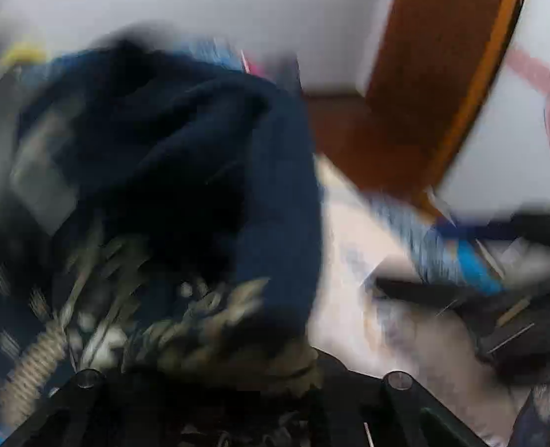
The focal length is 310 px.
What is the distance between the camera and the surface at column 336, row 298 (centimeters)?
Roughly 22.2cm from the viewpoint.

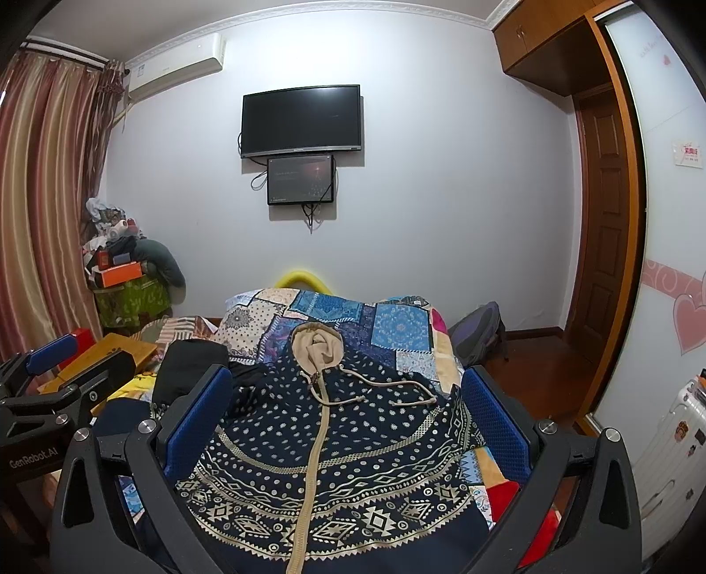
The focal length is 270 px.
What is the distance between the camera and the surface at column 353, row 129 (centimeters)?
Roughly 137.4cm from the viewpoint.

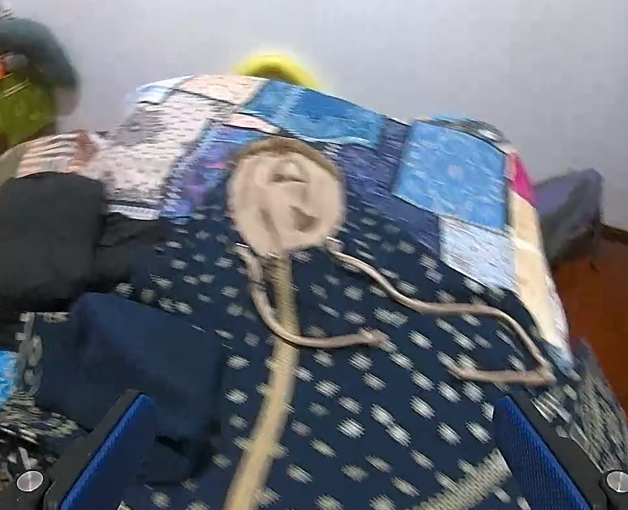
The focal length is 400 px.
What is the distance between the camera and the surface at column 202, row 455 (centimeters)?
Roughly 22.9cm from the viewpoint.

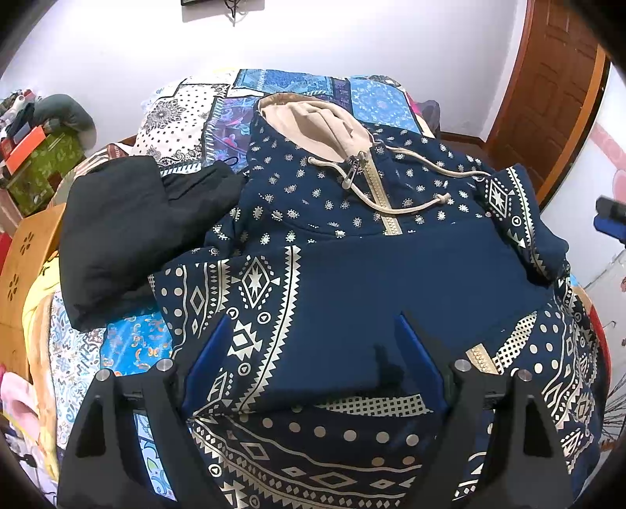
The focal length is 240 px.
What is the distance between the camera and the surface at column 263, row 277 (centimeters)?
Roughly 20.8cm from the viewpoint.

